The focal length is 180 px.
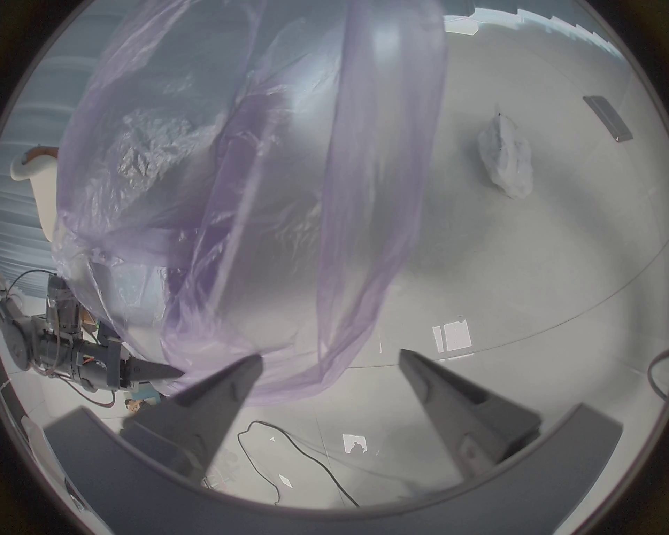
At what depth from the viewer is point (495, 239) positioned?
0.174 metres

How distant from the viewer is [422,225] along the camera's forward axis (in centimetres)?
22.3

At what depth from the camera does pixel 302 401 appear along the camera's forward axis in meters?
0.331

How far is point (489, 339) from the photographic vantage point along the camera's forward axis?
173 mm

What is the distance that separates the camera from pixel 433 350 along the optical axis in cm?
20.7

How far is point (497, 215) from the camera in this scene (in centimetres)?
17.4

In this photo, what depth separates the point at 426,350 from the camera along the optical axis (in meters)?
0.211

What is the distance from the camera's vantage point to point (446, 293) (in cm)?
20.3

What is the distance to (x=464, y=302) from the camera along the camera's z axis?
191 millimetres
